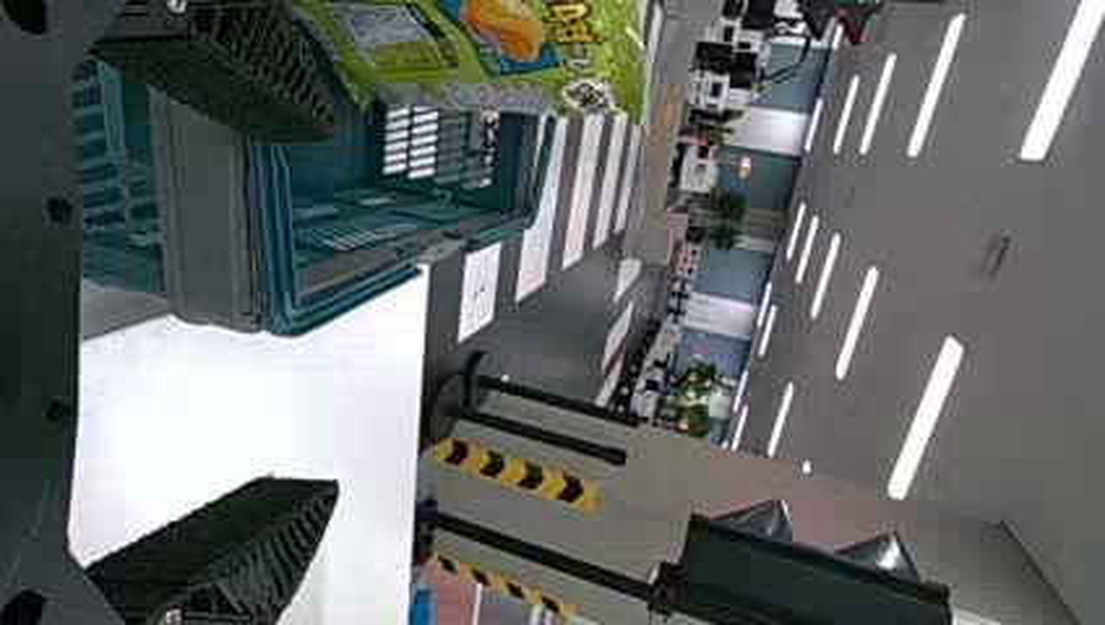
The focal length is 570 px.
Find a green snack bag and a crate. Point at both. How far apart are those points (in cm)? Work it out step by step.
Green snack bag: pixel (538, 58), depth ≈ 34.0 cm
Crate: pixel (267, 233), depth ≈ 19.1 cm
Offset in the image plane ≈ 15.4 cm
Depth offset = 34.0 - 19.1 = 14.9 cm
Total distance = √(offset in the image plane² + depth offset²) = √(15.4² + 14.9²) = 21.4 cm
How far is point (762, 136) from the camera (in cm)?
1349.7
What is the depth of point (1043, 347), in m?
2.758
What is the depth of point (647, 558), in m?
2.512
